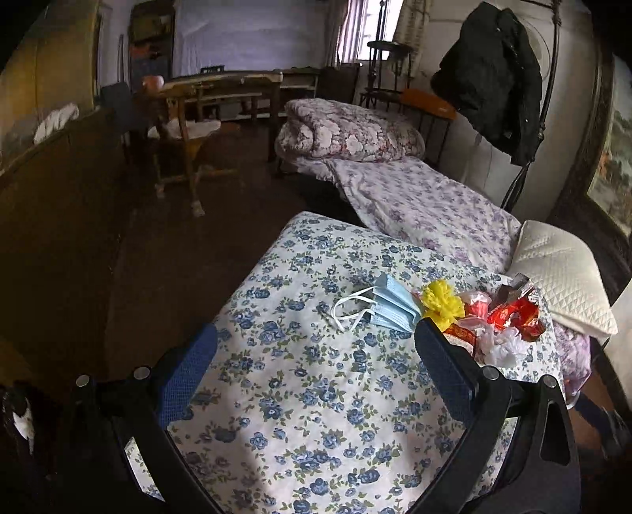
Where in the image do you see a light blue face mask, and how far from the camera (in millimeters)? (x=389, y=305), 243 mm
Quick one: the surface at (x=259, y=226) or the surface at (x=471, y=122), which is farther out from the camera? the surface at (x=259, y=226)
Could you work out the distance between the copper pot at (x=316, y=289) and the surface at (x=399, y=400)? not visible
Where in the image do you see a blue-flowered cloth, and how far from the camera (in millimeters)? (x=308, y=380), 201 mm
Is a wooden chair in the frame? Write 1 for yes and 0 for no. 1
